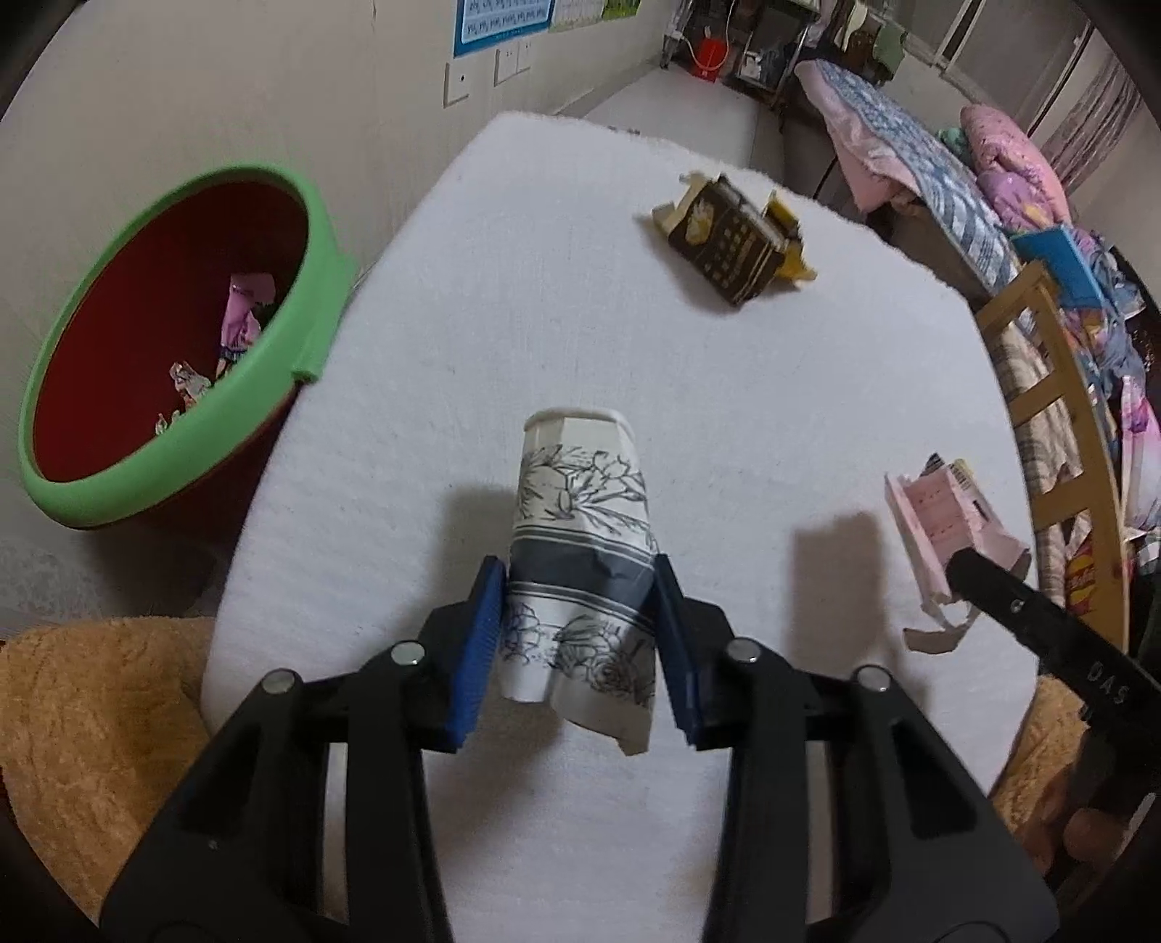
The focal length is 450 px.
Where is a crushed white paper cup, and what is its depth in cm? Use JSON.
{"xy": [580, 537], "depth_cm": 11.3}
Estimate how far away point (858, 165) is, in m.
0.573
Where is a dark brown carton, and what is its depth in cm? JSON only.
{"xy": [725, 242], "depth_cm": 22.8}
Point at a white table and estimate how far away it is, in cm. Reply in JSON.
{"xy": [507, 289], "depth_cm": 21.6}
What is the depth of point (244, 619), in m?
0.132
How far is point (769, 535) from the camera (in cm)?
18.7
